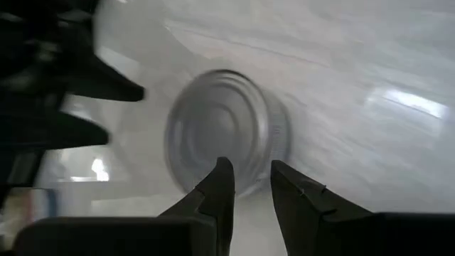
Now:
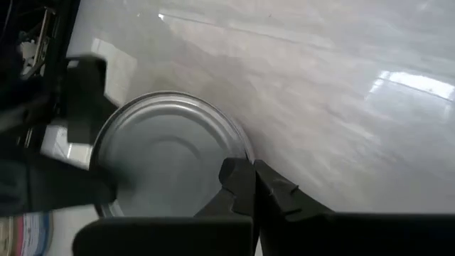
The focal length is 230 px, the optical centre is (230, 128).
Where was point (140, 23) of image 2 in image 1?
[149, 33]
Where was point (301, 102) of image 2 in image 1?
[284, 102]
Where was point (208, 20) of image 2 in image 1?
[210, 33]
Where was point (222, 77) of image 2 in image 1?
hidden
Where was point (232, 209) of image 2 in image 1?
on the gripper
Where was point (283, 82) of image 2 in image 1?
[271, 86]
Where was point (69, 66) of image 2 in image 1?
moved
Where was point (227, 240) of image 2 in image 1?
on the gripper
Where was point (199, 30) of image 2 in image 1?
[202, 41]
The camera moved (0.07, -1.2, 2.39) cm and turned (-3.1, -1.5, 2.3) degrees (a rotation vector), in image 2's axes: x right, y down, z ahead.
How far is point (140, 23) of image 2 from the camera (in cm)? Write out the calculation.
Same point in image 1: (149, 33)
Lens distortion: small
With the camera's turn undone = (149, 33) rotated by (3.1, 1.5, -2.3) degrees = (150, 22)
Disparity in x = 150 - 140 = 10 px
Pixels from centre = 150 - 230 = -80 px
Depth = (focal length × move right - pixels from centre × move ahead) / disparity = (230 × 0.07 - (-80) × 2.39) / 10 = (16.1 - (-191.2)) / 10 = 207.3 / 10 = 20.7 cm
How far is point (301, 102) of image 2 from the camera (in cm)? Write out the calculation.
Same point in image 1: (284, 102)
Lens distortion: small
With the camera's turn undone = (284, 102) rotated by (3.1, 1.5, -2.3) degrees = (289, 87)
Disparity in y = 87 - 102 = -15 px
Pixels from centre = 87 - 128 = -41 px
Depth = (focal length × move down - pixels from centre × move ahead) / disparity = (230 × (-1.2) - (-41) × 2.39) / (-15) = (-276 - (-97.99)) / (-15) = -178.01 / (-15) = 11.9 cm
